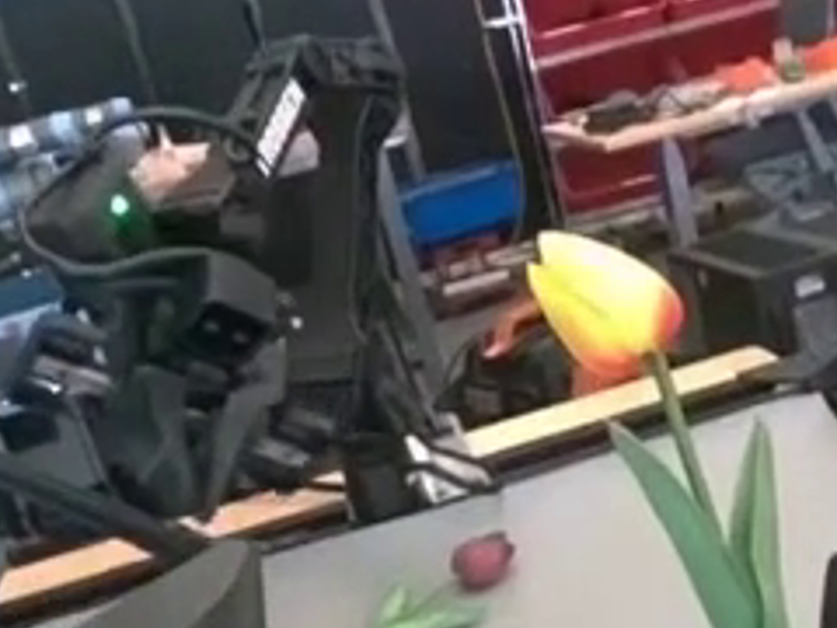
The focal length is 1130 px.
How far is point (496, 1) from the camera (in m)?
4.190
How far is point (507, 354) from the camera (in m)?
2.126
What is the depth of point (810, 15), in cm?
359.5
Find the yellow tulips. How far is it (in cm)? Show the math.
Location: (601, 298)
Edges: (552, 330), (646, 263)
Size in the image = sqrt((646 - 552)**2 + (330 - 263)**2) = 115 px
Physical size ~ 3.3 cm
Distance from the camera = focal length * physical size / size in the image = 1130 * 3.3 / 115 = 32.4 cm
